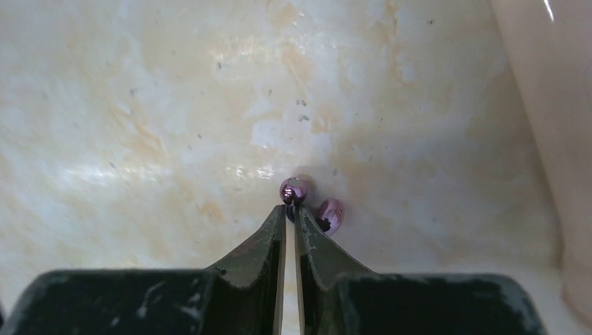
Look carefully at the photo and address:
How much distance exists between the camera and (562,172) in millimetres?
98

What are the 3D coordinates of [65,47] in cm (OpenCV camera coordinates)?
(-11.8, -6.1, 15.9)

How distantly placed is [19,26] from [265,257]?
183mm

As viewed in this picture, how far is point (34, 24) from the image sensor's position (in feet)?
0.523

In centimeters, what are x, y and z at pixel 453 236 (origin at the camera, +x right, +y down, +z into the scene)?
(7.1, 3.1, 13.9)

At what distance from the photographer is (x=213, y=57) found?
0.462 ft

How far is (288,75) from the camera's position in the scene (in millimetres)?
135

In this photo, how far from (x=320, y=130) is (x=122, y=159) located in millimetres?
113

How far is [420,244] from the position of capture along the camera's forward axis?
14.4cm

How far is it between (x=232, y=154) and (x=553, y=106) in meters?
0.126

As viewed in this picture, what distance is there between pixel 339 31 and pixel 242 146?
6.7cm

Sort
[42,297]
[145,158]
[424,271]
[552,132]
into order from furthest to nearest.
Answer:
[145,158] > [424,271] > [552,132] > [42,297]

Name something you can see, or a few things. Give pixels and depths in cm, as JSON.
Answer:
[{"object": "pink microphone", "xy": [562, 140], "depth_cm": 9.3}, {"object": "glossy pinkish-purple earbud", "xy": [294, 189], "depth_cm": 14.5}]

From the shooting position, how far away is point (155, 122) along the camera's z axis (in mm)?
159

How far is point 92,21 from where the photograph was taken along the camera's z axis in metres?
0.151

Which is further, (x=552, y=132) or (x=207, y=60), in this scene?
(x=207, y=60)

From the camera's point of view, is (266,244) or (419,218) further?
(419,218)

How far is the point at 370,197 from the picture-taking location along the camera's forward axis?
14.3cm
